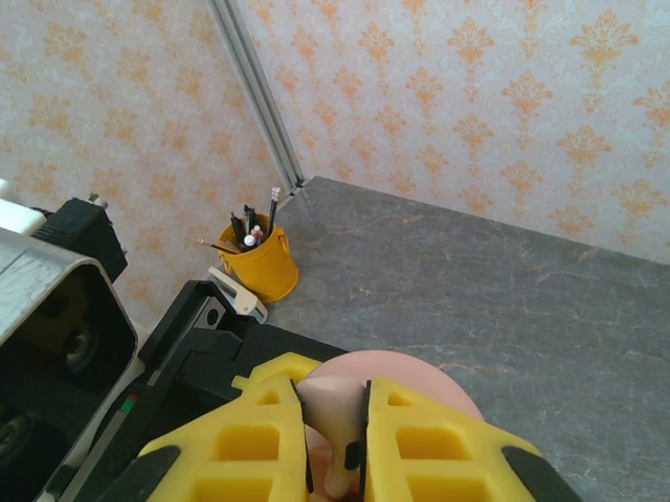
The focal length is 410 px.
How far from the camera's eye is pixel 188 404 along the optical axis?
0.397 feet

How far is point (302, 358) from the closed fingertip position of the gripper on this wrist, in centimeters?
3.0

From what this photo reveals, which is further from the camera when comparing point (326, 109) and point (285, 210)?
point (285, 210)

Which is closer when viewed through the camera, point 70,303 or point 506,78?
point 70,303

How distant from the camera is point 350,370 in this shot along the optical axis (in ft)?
0.321

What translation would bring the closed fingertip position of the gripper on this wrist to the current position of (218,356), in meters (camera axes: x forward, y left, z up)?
(0.029, 0.037, 0.003)

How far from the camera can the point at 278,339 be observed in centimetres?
12.6

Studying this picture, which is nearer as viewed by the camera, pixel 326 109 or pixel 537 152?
pixel 537 152

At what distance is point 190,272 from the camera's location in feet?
2.681

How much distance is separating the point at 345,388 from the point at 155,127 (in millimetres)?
711

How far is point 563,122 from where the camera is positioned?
1.629 ft

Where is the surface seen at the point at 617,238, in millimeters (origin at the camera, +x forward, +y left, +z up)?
(556, -381, 12)

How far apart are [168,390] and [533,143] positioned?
0.554m

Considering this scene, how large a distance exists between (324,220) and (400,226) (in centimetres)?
15.4

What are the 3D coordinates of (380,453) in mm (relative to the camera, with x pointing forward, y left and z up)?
(61, -6, -31)

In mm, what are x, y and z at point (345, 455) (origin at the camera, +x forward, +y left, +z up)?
(91, -2, -47)

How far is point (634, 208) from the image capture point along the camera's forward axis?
0.513 m

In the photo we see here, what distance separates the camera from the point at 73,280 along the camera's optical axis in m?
0.073

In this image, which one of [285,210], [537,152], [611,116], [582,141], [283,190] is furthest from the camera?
[283,190]

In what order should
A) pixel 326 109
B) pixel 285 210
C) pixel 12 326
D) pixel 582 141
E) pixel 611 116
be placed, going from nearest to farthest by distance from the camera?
pixel 12 326
pixel 611 116
pixel 582 141
pixel 326 109
pixel 285 210

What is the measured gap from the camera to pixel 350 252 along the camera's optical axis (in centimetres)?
70.6

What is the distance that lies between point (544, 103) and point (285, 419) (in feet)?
1.767

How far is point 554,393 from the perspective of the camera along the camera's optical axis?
1.507ft

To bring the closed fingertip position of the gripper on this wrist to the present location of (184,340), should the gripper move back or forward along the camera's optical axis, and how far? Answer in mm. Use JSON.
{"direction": "forward", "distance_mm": 34}

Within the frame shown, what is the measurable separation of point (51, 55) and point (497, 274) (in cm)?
69.0

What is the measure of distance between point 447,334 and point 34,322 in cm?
53.0

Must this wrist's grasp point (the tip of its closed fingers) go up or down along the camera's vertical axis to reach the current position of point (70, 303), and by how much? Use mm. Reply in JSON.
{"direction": "up", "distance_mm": 25}
